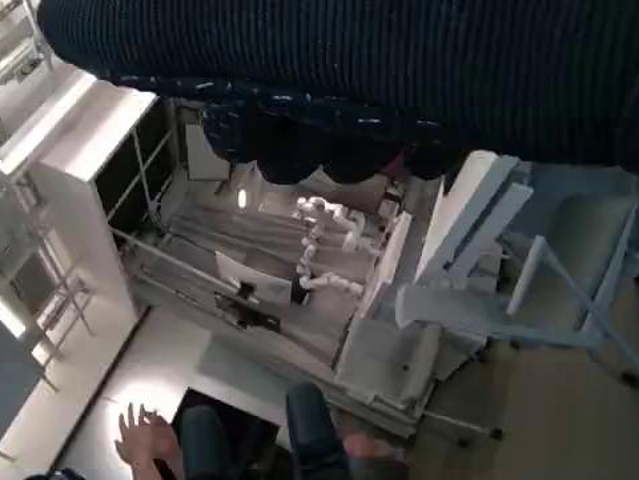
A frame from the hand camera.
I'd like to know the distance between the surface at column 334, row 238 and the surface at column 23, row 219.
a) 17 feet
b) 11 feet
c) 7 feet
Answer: c) 7 feet
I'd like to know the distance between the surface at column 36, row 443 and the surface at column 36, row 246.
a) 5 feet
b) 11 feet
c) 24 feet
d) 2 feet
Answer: a) 5 feet
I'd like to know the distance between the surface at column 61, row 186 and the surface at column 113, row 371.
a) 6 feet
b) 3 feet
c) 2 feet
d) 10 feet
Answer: a) 6 feet
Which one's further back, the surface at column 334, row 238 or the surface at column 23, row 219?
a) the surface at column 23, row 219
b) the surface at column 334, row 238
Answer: b) the surface at column 334, row 238
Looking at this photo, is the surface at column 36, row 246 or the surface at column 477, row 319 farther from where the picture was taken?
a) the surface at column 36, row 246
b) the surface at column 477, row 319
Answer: a) the surface at column 36, row 246
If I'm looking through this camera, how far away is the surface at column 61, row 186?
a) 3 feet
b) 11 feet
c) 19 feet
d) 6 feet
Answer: b) 11 feet
